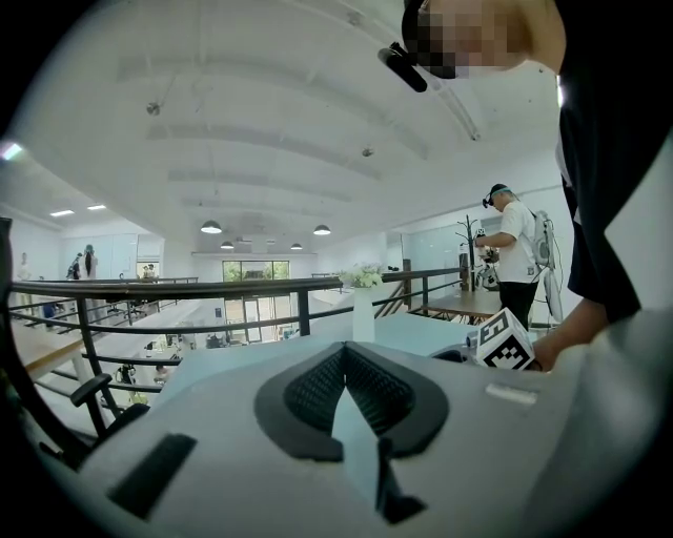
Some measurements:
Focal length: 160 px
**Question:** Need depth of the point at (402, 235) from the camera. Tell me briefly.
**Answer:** Estimated at 18.7ft.

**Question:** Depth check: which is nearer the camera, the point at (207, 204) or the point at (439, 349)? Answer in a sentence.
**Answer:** I'd say the point at (439, 349).

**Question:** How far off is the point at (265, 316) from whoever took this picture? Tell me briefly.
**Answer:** About 24.5ft.

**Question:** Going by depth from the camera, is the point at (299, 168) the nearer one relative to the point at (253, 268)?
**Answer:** yes

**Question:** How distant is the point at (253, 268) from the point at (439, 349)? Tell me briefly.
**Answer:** Looks like 22.0ft.

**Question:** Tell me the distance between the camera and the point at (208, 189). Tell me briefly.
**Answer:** Around 11.7ft.

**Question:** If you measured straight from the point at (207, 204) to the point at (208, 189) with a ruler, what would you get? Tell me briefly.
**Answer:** Somewhere around 2.4ft.

